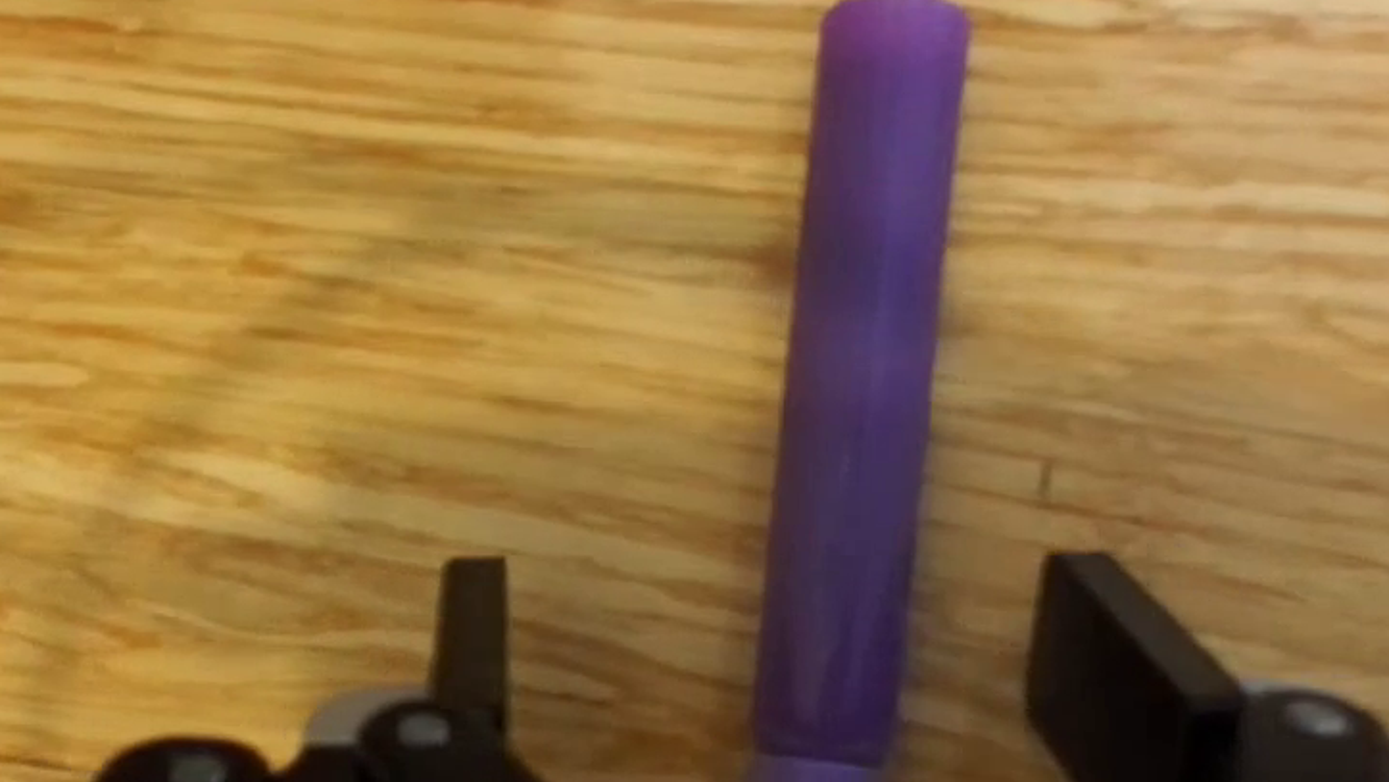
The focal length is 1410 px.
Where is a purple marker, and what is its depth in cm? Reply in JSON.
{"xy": [898, 33], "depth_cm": 16.8}
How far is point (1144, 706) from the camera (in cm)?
13.5
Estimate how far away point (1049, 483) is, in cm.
17.4
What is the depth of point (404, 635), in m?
0.183
